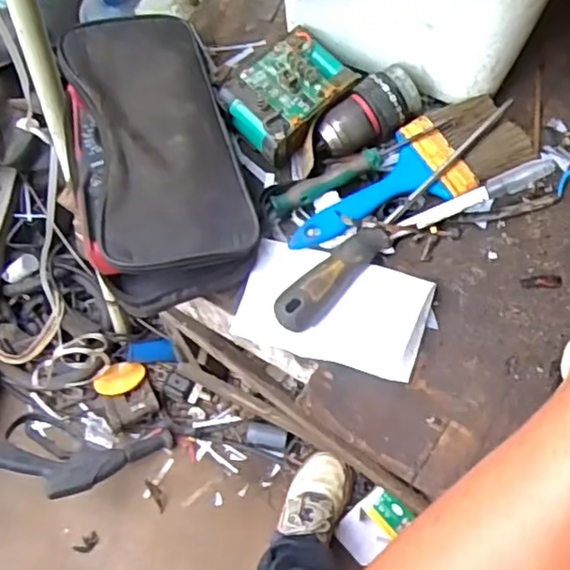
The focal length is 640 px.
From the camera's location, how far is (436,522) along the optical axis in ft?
0.76

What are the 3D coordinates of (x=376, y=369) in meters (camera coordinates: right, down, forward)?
(0.063, 0.059, 0.446)

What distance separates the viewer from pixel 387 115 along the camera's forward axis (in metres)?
0.48

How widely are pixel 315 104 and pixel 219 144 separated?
7.7 centimetres

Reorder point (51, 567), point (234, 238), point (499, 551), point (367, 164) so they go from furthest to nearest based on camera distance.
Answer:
point (51, 567) → point (367, 164) → point (234, 238) → point (499, 551)

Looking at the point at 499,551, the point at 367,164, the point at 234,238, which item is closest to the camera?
the point at 499,551

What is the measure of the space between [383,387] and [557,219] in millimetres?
184

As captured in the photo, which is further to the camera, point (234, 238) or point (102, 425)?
point (102, 425)

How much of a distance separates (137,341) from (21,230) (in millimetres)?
284

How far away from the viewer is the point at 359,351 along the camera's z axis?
454 millimetres

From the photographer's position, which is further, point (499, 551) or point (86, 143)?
point (86, 143)

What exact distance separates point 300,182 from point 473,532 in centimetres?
30.8

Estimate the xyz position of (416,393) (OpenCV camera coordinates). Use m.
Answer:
(0.091, 0.075, 0.444)

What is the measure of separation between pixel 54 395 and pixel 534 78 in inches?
38.82

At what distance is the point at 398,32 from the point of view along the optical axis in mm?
459

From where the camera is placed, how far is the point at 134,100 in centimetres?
45.7

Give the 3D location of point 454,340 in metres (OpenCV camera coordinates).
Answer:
(0.121, 0.039, 0.457)

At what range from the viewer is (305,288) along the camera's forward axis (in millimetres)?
445

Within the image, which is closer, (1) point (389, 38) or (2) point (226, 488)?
(1) point (389, 38)

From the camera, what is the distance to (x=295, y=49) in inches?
18.74

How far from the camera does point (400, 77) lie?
0.47 meters

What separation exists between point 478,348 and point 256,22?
0.32m

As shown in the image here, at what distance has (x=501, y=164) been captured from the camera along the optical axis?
476mm
